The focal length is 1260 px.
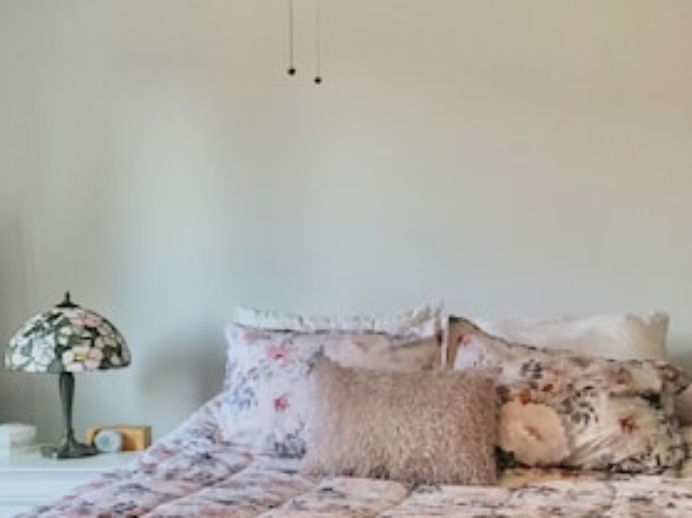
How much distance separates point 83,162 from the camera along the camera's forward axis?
435 centimetres

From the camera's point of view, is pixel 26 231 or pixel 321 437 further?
pixel 26 231

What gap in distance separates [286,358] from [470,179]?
859mm

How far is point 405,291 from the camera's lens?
4058 mm

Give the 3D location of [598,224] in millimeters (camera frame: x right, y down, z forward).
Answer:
(743, -104, 3897)

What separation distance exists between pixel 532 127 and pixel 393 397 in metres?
1.14

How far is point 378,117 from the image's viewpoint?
160 inches

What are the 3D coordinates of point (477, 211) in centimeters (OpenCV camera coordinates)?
(40, -15, 398)

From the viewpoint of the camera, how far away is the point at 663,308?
3.86 m

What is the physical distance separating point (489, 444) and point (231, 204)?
1.42 meters

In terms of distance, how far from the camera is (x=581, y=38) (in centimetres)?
389

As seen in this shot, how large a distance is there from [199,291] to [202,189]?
1.13 feet

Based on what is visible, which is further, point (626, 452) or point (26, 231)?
point (26, 231)

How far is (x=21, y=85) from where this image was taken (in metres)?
4.41

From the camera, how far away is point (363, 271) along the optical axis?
4.09m

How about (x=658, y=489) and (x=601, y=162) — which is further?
(x=601, y=162)

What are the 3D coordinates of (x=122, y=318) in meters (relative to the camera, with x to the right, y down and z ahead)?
(-0.77, 0.21, 4.33)

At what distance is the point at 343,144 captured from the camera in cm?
410

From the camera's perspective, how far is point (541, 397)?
3.31 meters

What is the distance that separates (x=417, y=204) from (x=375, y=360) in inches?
27.5

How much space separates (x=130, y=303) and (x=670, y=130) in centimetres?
183
